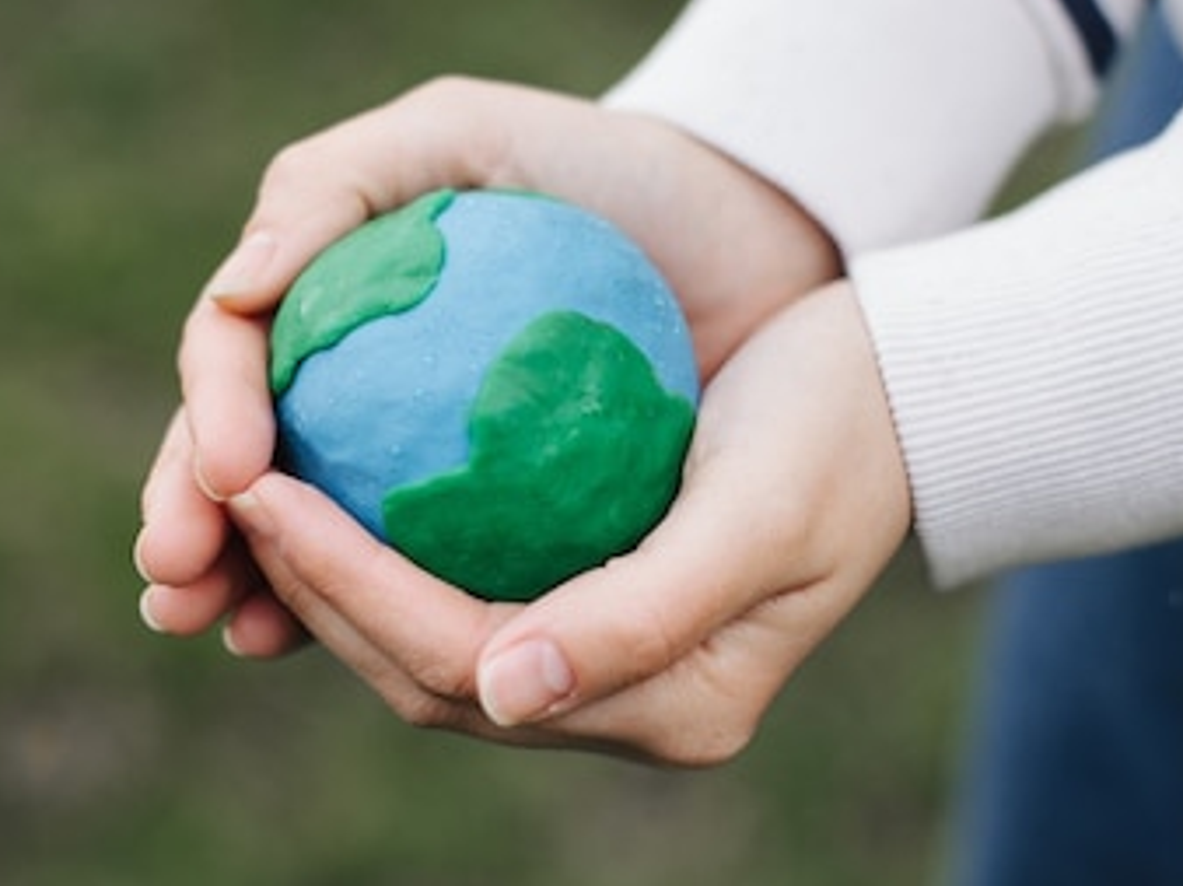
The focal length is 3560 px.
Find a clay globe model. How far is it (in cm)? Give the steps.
Location: (488, 386)
Edges: (285, 302), (677, 467)
Span in the image = sqrt((677 - 285)^2 + (467 - 302)^2) = 425 px
True span: about 7.4 cm
Distance from the camera = focal length * true span / span in the image = 3560 * 7.4 / 425 = 62.0 cm
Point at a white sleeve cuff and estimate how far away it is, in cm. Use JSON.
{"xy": [1093, 365], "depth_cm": 58.5}
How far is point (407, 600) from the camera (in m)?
0.579
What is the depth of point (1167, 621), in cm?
71.1
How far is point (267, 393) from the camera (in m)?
0.626
